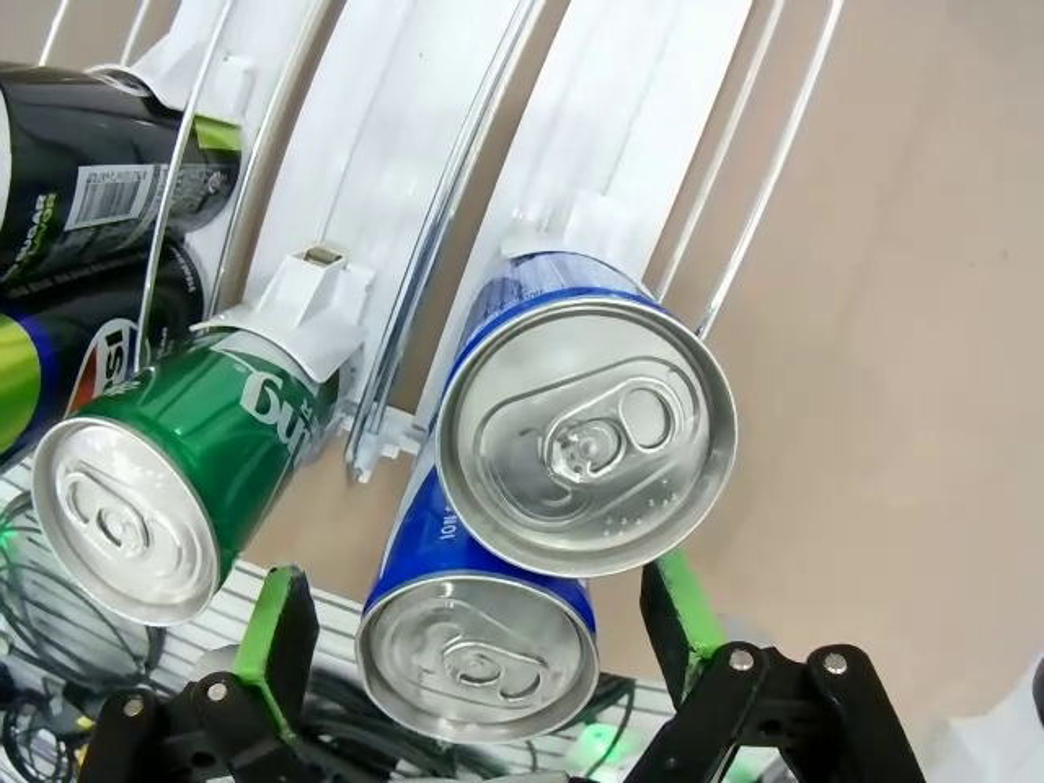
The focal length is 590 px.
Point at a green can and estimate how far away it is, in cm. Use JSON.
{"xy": [157, 482], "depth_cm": 9.9}
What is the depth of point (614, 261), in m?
0.22
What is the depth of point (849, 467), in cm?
26.1
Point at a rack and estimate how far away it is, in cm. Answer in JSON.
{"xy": [411, 129], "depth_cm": 19.9}
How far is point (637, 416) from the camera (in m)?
0.10
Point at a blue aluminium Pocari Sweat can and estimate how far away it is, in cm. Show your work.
Position in the image: (584, 424)
Endpoints: (448, 379), (731, 465)
Size in pixels = sqrt((731 - 448)**2 + (465 - 379)**2) = 296 px
Physical size ~ 5.1 cm
Depth = focal length * physical size / size in pixels = 590 * 5.1 / 296 = 10.2 cm
